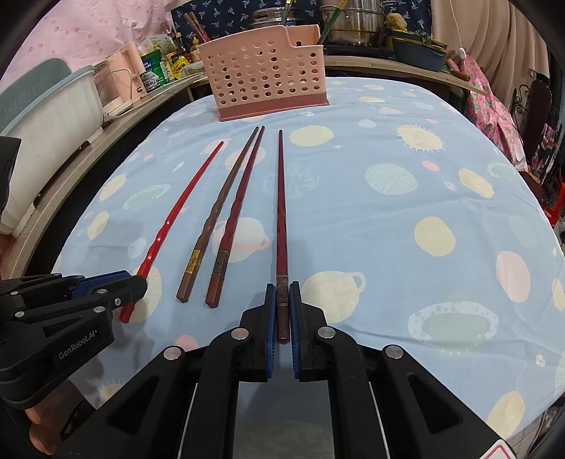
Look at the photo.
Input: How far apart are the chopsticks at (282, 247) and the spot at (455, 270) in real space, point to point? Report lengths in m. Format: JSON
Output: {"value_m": 0.123}
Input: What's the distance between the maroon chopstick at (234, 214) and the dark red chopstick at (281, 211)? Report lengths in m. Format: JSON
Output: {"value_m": 0.038}
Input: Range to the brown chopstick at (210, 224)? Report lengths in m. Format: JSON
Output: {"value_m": 0.170}
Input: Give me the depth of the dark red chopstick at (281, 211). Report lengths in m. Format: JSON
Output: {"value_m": 0.168}
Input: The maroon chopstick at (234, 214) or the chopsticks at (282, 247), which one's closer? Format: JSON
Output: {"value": "chopsticks"}
